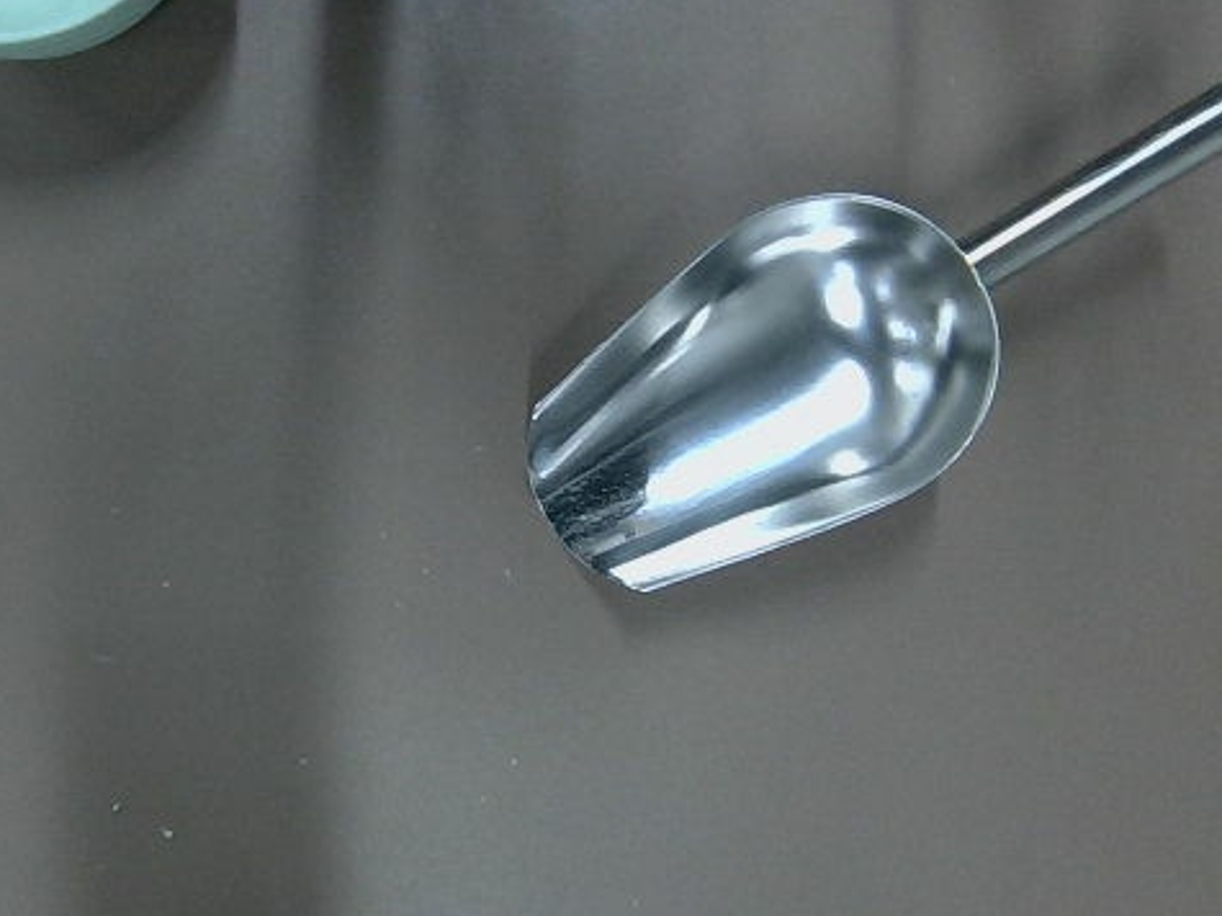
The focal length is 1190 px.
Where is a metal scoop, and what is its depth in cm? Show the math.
Position in the image: (809, 374)
Edges: (854, 197), (956, 453)
Size in the image = √((956 − 854)² + (453 − 197)²) = 276 px
Real size ≈ 8.5 cm
Depth = focal length × real size / size in the image = 1190 × 8.5 / 276 = 36.6 cm
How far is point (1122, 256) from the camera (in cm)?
39.8
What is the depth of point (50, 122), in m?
0.406
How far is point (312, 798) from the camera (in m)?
0.395
